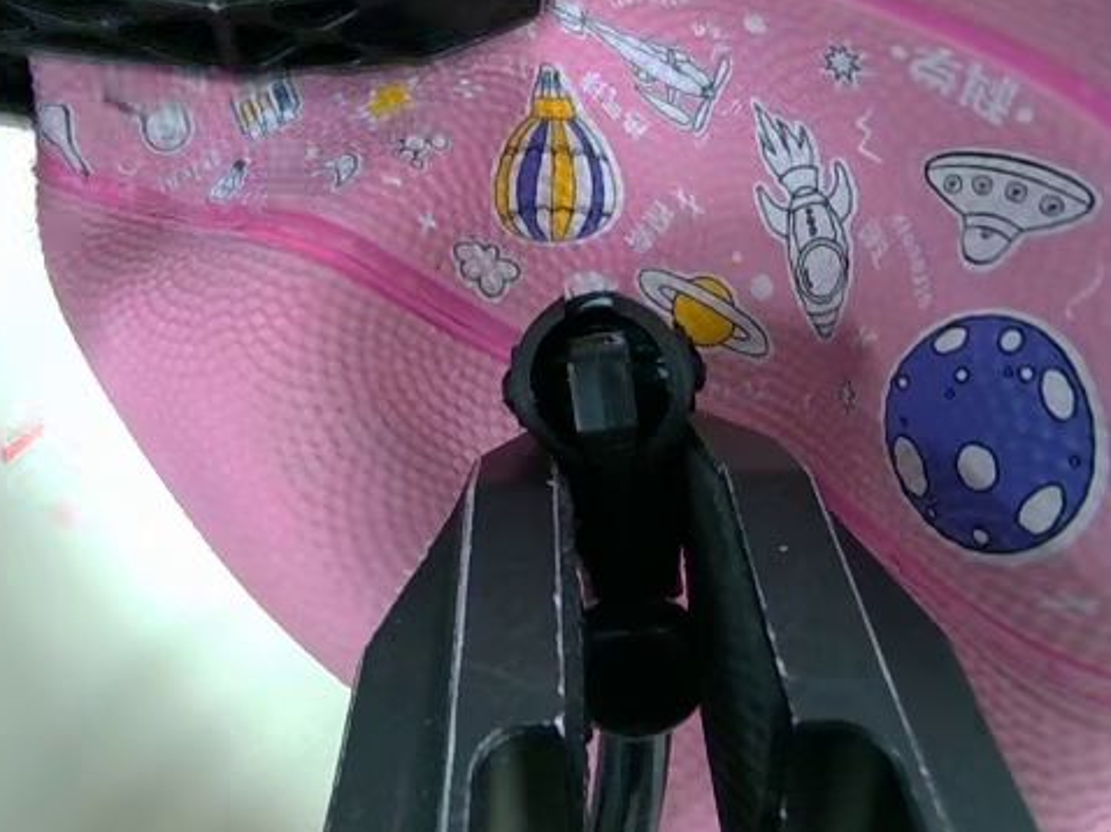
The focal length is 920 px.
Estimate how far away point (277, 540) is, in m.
0.12
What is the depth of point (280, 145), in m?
0.12
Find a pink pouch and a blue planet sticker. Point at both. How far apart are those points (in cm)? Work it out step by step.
Pink pouch: pixel (907, 115), depth ≈ 9.1 cm
Blue planet sticker: pixel (988, 410), depth ≈ 9.1 cm
Difference across the image ≈ 3.1 cm
Depth difference = 9.1 − 9.1 = 0.0 cm
Straight-line distance = √(difference across the image² + depth difference²) = √(3.1² + 0.0²) = 3.1 cm
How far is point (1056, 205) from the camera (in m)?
0.08
